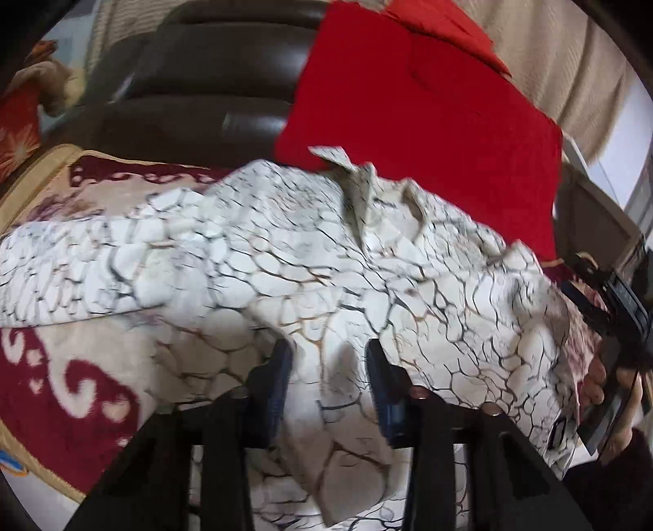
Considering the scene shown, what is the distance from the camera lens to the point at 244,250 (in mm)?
195

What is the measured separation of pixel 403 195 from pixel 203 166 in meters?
0.360

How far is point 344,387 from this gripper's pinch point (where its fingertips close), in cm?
3.3

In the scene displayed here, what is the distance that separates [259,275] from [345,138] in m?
0.356

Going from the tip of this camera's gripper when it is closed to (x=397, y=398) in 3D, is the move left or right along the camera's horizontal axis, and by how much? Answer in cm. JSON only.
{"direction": "right", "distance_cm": 2.6}

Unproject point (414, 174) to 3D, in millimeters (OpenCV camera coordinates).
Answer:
(177, -211, 450)

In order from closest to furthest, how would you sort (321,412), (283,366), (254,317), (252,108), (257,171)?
(283,366) → (321,412) → (254,317) → (257,171) → (252,108)

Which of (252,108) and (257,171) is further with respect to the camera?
(252,108)

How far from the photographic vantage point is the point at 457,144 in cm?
45.1

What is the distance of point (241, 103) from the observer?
37.5 centimetres

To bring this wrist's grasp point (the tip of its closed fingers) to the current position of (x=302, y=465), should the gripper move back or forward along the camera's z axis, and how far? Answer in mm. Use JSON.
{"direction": "back", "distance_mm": 28}

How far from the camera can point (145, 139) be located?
0.347m

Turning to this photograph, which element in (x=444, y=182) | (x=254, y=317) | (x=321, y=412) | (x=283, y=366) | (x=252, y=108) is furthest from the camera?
(x=444, y=182)

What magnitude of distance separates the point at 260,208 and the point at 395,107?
399 mm

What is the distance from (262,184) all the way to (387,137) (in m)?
0.311

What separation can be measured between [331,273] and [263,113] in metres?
0.372

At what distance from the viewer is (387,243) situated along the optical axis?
10.57 inches

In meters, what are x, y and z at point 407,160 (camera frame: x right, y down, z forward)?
(0.162, -0.237, 0.442)

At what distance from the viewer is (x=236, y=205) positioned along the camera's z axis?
22.4 cm

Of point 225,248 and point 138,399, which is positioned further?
point 225,248

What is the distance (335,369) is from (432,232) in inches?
9.99

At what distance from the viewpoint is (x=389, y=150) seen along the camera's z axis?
1.420ft

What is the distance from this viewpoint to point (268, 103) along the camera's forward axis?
0.386 meters

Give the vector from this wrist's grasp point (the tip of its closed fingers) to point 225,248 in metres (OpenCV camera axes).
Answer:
(-0.081, -0.059, 0.058)

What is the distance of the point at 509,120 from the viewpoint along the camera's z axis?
44.3 centimetres

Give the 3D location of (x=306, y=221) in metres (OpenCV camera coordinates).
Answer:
(-0.020, -0.057, 0.243)

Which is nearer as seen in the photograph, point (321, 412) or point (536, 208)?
point (321, 412)
